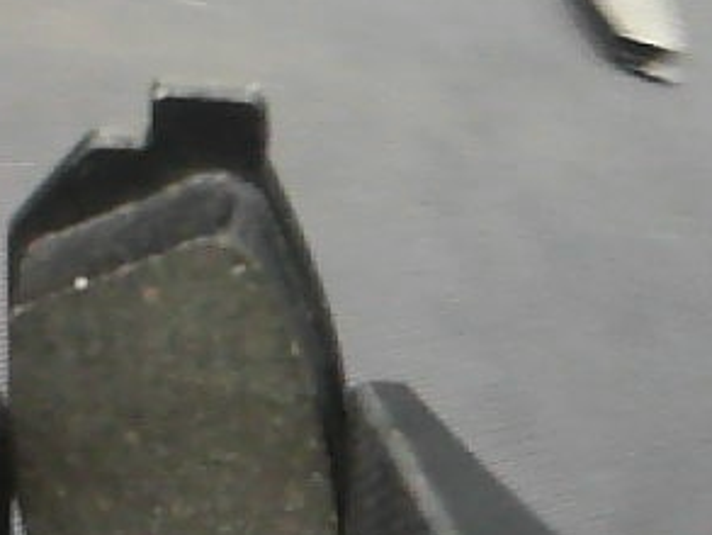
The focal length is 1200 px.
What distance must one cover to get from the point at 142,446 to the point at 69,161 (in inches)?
1.08

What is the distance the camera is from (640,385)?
445 mm

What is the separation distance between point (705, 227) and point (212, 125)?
41.0 centimetres

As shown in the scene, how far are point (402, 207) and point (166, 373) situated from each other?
0.34 metres

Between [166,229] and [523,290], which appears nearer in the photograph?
[166,229]

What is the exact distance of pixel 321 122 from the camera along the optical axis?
1.470 ft

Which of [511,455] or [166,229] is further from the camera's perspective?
[511,455]

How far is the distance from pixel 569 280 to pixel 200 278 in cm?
36.2

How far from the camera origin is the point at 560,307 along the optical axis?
0.45 meters

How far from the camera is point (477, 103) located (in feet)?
1.57

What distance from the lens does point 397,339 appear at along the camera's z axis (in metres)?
0.42

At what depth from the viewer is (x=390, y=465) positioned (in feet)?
0.34

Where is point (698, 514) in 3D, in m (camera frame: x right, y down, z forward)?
(0.111, 0.081, 0.430)

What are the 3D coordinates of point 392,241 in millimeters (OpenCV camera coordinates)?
(13, -9, 435)

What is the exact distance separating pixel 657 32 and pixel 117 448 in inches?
17.24

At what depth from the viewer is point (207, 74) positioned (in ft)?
1.44

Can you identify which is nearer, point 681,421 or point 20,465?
point 20,465

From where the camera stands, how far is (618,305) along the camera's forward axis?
45.8 centimetres

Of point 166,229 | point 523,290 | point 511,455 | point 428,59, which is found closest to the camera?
point 166,229

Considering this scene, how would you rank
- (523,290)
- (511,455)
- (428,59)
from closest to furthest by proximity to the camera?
(511,455)
(523,290)
(428,59)

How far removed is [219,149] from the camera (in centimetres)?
10.6

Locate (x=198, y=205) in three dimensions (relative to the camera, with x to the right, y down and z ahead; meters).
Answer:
(-0.014, -0.005, 0.105)
